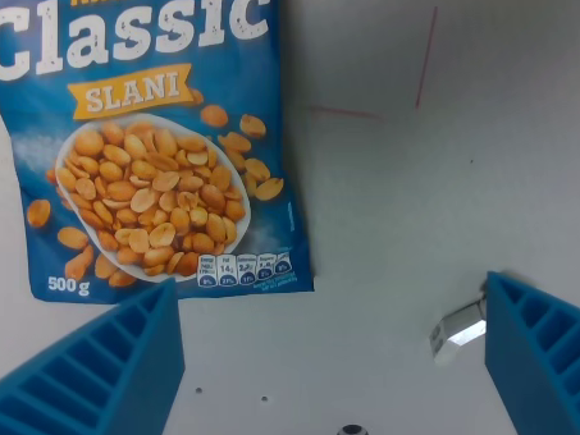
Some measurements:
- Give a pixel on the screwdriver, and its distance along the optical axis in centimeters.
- The camera can't see the screwdriver from here.
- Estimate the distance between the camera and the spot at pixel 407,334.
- 40.6 centimetres
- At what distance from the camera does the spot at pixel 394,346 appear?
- 41.0 centimetres
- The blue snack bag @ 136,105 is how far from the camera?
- 33.0 centimetres
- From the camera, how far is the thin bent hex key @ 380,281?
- I can't tell, because I don't see any thin bent hex key.
